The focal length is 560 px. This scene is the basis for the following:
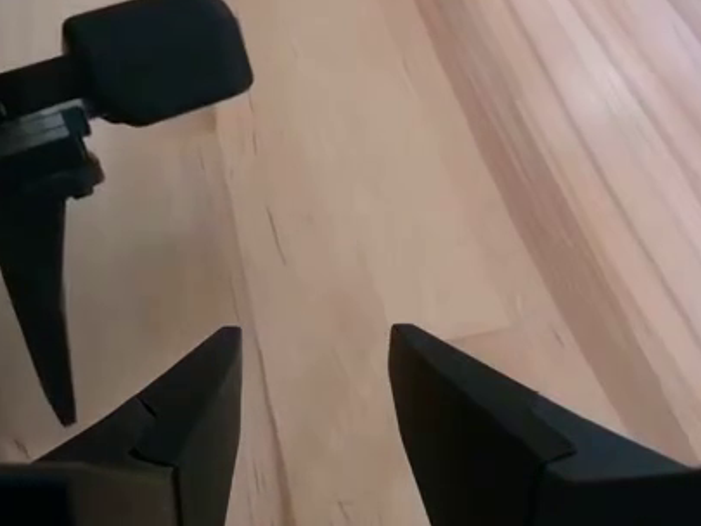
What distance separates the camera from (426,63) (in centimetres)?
26.8

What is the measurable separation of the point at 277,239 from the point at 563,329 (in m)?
0.11

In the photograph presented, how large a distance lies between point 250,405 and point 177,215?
0.08 meters

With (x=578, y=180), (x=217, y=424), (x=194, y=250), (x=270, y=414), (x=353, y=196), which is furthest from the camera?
(x=578, y=180)

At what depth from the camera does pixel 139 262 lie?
0.20 meters

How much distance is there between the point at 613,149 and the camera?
26.5 cm

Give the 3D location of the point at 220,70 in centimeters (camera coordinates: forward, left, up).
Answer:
(12.6, 3.0, 4.5)

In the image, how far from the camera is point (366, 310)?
0.673ft

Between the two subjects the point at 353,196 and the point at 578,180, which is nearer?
the point at 353,196

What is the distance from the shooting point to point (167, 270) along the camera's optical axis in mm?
196

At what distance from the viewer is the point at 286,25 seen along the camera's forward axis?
0.26 metres

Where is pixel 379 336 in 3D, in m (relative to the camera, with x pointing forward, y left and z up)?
(0.202, -0.010, -0.026)

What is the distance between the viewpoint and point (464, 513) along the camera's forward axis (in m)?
0.08

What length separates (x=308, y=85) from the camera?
249mm

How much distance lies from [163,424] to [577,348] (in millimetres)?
183

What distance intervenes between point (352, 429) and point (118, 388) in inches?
3.03

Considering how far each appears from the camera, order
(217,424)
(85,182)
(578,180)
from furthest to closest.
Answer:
(578,180) → (85,182) → (217,424)

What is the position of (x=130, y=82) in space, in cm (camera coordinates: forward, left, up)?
(11.8, 4.9, 4.0)

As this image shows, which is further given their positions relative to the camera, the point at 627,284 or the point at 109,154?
the point at 627,284

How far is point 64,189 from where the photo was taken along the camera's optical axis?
0.408ft

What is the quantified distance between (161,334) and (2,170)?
0.08m

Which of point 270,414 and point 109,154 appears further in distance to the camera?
point 109,154

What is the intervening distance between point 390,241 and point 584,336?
7.8cm
